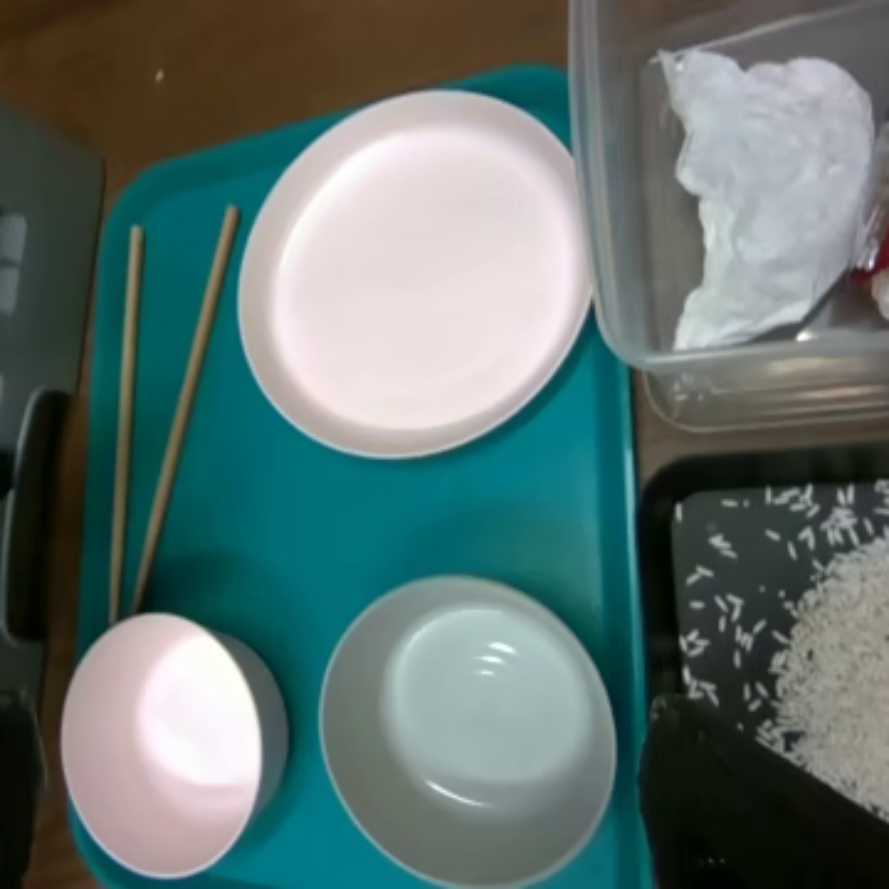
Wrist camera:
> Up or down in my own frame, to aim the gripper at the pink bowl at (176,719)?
down
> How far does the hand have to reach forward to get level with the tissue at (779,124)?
0.268 m
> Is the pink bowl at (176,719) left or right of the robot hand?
left
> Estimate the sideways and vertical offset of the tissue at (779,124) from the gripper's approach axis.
right by 0.173 m, then up by 0.055 m
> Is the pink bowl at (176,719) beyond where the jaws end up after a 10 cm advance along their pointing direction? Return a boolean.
true
